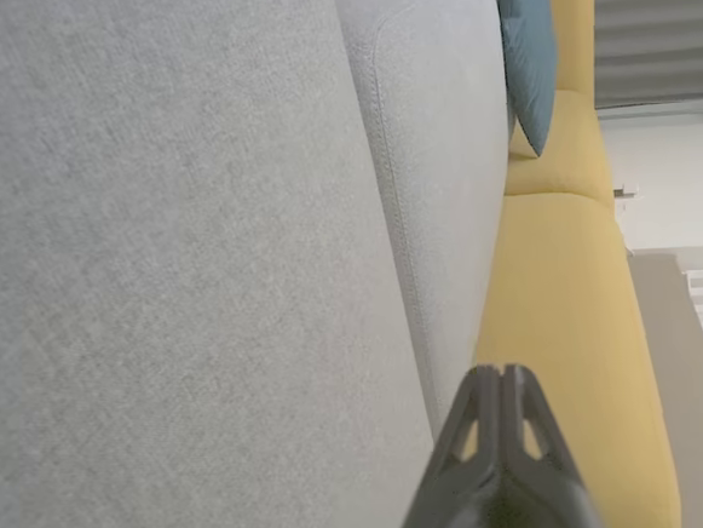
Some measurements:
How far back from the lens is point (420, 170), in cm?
It's about 66.1 cm away.
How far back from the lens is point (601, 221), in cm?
It's about 150.4 cm away.
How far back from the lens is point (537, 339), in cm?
It's about 104.9 cm away.
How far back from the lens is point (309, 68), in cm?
It's about 33.3 cm away.
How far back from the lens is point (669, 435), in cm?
It's about 112.7 cm away.
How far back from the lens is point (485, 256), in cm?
It's about 103.3 cm away.
